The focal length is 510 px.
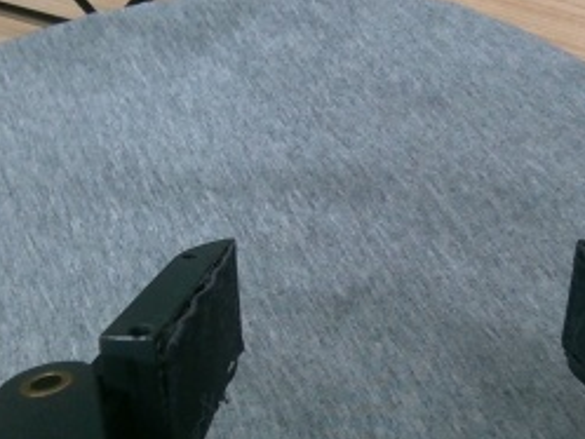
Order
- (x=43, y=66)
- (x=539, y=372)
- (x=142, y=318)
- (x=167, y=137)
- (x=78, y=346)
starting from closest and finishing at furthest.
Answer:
(x=142, y=318), (x=539, y=372), (x=78, y=346), (x=167, y=137), (x=43, y=66)

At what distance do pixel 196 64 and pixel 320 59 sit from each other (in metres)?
0.04

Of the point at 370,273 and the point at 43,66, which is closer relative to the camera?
the point at 370,273

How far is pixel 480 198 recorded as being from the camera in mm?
136

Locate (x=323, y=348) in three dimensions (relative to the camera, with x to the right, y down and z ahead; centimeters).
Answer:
(0.8, 3.2, 12.3)

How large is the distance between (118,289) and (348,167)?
7.0cm

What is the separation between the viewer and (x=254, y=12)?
17.8cm

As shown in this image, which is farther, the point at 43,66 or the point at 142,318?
the point at 43,66

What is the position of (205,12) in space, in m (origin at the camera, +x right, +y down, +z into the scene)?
(-0.028, -0.069, 0.179)

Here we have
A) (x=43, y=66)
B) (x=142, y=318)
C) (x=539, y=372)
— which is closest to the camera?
(x=142, y=318)

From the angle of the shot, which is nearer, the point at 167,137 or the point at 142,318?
the point at 142,318

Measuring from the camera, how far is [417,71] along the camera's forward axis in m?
0.16

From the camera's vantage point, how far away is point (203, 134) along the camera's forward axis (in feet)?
0.52

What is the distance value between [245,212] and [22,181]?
6.7 centimetres

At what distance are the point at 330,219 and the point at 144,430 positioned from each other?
8.3cm

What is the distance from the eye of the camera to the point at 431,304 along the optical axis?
0.408 ft

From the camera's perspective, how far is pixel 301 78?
166mm

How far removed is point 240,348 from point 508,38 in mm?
130

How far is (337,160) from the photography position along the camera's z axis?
14.8 centimetres

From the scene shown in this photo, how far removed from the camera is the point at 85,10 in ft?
0.60

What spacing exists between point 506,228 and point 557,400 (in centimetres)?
4.5

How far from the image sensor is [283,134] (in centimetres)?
15.6

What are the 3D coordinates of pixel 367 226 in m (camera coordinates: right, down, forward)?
(0.021, 0.002, 0.138)
